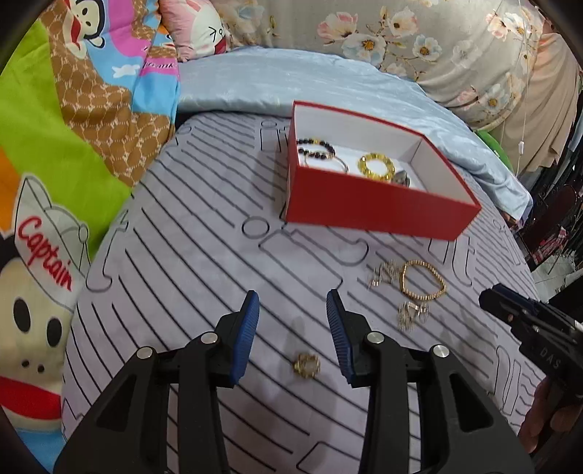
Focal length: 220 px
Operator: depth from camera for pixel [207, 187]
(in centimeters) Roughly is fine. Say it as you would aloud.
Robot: twenty-three centimetres
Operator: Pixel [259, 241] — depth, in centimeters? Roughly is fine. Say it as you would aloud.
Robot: twenty centimetres
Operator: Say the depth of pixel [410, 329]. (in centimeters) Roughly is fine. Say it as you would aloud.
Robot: seventeen centimetres
